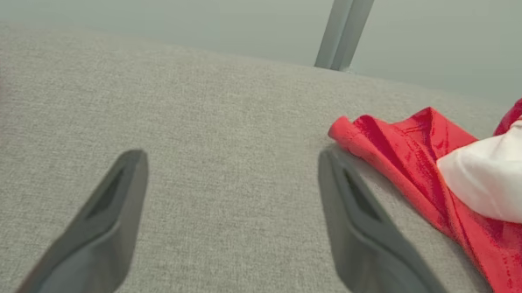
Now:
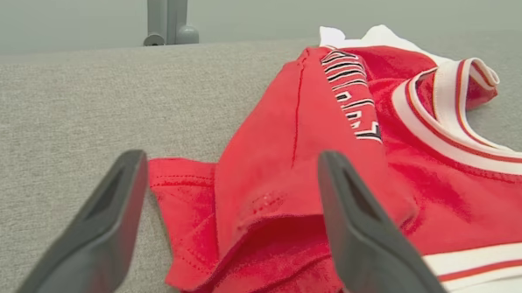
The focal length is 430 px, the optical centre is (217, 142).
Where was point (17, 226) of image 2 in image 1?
[251, 161]
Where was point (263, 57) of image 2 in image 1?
[441, 98]
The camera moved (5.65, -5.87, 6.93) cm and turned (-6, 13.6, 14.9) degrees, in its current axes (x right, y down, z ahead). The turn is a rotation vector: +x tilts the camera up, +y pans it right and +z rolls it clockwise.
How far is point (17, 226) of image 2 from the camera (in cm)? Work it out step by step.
In image 1: (251, 161)
Lens distortion: small
With the camera's turn undone = (251, 161) rotated by (6, -13.6, -14.9) degrees = (147, 120)
Parallax in x = 147 - 17 = 130 px
Pixels from centre = 147 - 217 = -70 px
Depth = (focal length * move right - pixels from centre * move ahead) / parallax = (430 * 5.65 - (-70) * 6.93) / 130 = (2429.5 - (-485.1)) / 130 = 2914.6 / 130 = 22.4 cm
